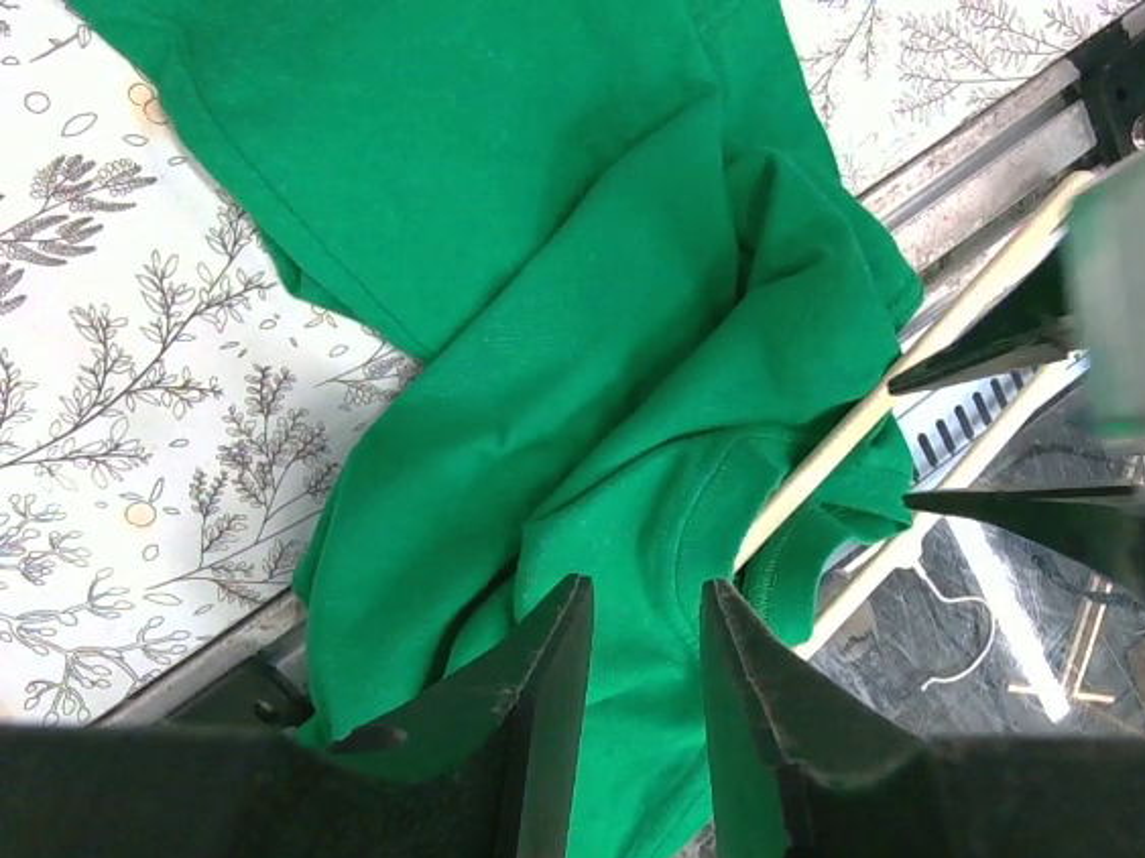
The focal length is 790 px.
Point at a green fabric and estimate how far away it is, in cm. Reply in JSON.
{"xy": [580, 202], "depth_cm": 25.1}
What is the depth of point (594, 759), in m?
0.294
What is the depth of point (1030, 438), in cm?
37.4
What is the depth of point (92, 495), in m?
0.261
